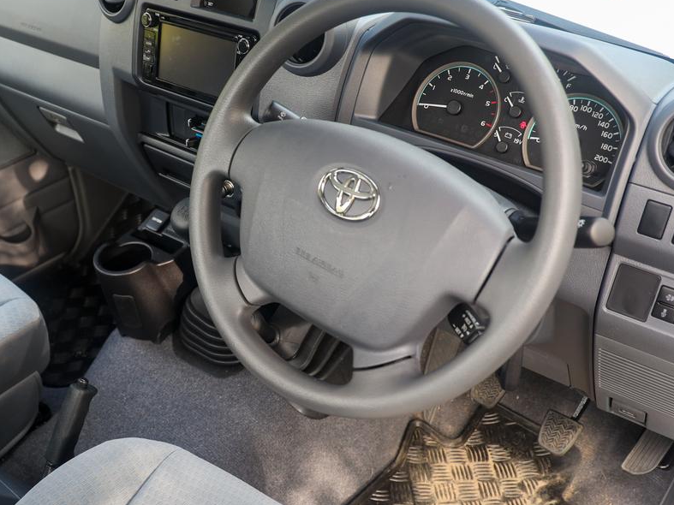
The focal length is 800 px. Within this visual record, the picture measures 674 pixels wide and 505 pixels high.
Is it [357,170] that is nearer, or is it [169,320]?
[357,170]

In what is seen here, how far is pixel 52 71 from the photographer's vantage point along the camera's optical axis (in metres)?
2.05

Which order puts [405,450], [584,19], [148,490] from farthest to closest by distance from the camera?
[405,450], [584,19], [148,490]

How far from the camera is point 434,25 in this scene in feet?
4.29

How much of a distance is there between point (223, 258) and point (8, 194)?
145cm

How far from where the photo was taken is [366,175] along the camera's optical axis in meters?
1.07

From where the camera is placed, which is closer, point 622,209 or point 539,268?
point 539,268

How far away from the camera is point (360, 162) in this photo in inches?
42.9

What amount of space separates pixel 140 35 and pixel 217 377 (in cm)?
90

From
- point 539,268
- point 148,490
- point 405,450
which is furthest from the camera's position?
point 405,450

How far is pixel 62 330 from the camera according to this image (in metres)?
2.31

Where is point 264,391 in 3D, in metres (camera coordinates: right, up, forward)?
(-0.19, -0.36, 2.08)

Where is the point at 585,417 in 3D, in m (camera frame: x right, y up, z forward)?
(0.61, -0.41, 2.03)

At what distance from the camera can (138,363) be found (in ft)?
7.02

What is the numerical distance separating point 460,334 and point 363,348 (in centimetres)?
14

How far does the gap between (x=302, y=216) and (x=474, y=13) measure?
35 cm

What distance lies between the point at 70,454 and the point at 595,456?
48.6 inches

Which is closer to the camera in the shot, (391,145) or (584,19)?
(391,145)

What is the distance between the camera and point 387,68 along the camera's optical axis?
1.42 meters

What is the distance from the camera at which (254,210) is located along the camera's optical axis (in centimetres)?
118

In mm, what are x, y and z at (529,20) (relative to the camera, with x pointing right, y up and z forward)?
(333, 403, 1402)

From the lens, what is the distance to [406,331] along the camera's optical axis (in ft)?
3.53

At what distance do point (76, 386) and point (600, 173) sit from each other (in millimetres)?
1182
